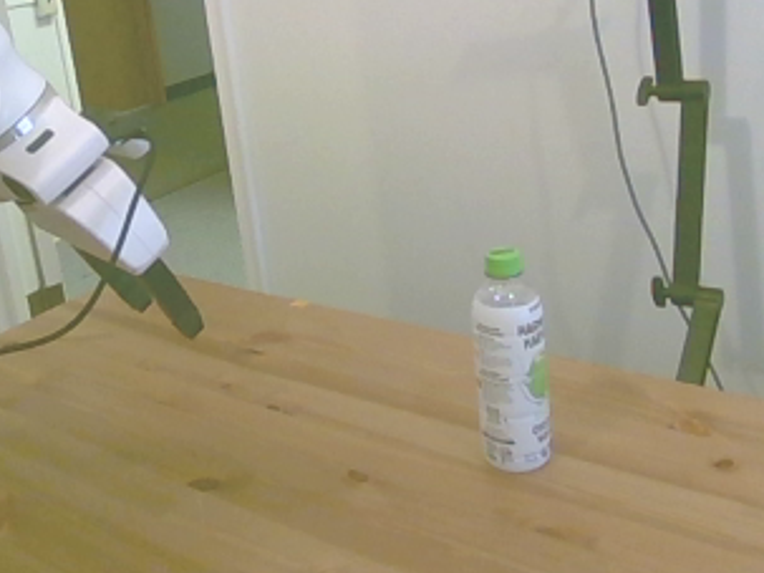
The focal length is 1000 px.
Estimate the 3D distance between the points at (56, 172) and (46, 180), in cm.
0.8
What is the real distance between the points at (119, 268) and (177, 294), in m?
0.094
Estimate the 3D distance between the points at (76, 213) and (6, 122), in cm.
8.2
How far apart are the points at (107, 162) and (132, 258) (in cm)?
6.8
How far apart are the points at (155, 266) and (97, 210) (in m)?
0.088
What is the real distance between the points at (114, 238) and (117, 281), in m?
0.168
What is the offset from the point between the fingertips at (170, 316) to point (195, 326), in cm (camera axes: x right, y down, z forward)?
2.5, 0.1, -4.1
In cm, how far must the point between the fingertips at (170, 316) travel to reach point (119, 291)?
5.1
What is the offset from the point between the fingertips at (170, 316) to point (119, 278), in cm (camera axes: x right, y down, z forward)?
-4.4, -2.9, 1.5
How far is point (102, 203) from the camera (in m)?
0.672
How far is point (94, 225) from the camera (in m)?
0.669
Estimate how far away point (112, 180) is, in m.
0.677
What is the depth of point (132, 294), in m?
0.843
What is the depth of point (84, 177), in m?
0.678
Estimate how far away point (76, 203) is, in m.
0.668
